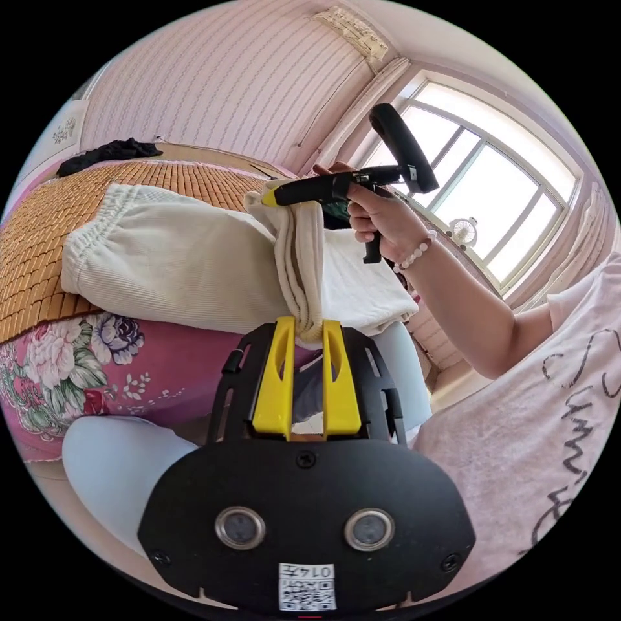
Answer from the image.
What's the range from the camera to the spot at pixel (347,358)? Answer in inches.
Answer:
3.5 inches.
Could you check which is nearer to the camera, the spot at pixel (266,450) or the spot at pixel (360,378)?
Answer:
The spot at pixel (266,450).
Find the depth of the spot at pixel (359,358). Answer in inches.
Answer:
3.5 inches.
